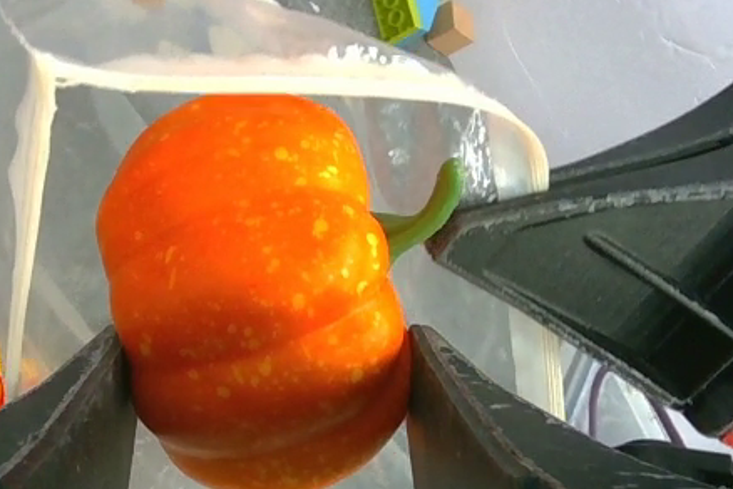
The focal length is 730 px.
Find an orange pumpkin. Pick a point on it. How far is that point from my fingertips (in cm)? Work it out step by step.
Where the fingertips would meet: pixel (274, 344), depth ≈ 14.9 cm
Orange pumpkin: pixel (250, 252), depth ≈ 12.0 cm
Ahead = object depth - fingertip depth = 12.0 - 14.9 = -2.9 cm
Right of the fingertips ≈ -0.4 cm
Down from the fingertips ≈ -1.9 cm
Distance = √(ahead² + right² + down²) = √((-2.9)² + (-0.4)² + (-1.9)²) = 3.5 cm
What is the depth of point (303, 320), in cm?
11.9
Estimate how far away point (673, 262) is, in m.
0.177
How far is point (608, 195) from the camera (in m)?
0.164
